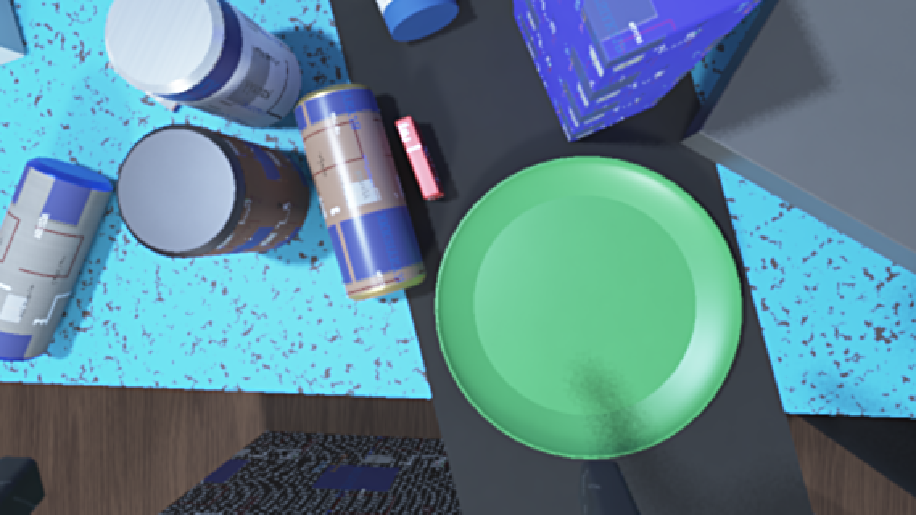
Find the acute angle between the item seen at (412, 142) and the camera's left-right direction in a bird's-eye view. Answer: 69 degrees.
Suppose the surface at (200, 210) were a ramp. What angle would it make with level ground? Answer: 0 degrees.
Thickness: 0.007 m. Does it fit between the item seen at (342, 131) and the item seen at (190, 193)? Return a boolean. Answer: True
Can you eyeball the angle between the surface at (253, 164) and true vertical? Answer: 0 degrees.
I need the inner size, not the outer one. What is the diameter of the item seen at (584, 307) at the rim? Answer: 0.193 m.
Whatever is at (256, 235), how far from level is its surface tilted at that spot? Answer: 90 degrees.
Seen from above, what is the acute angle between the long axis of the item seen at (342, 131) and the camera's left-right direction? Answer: 74 degrees.
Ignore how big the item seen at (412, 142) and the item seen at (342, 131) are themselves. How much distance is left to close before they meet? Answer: 0.009 m.
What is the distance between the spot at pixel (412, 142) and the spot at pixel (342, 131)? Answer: 0.047 m.
